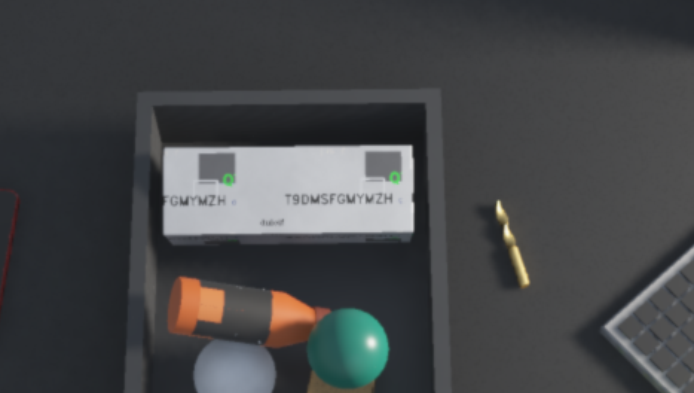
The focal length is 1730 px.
Operator: What is the distance between the camera and the surface at (x=231, y=213)? Tell me briefly.
Robot: Depth: 1.44 m.
Operator: depth of the ball @ (x=347, y=349)
Tell me briefly.
Robot: The ball @ (x=347, y=349) sits about 1.35 m away.
Operator: From the camera, how far is the surface at (x=45, y=93)? Tell me briefly.
Robot: 1.58 m, roughly.
Operator: Distance of the surface at (x=397, y=307) from the lens? Tell me briefly.
Robot: I'd say 1.48 m.
Operator: How far off is the surface at (x=338, y=337) from whoever took this picture? Tell me briefly.
Robot: Somewhere near 1.35 m.
Operator: Where along the depth axis is the surface at (x=354, y=283), counting from the camera? Tell me briefly.
Robot: Somewhere near 1.49 m.
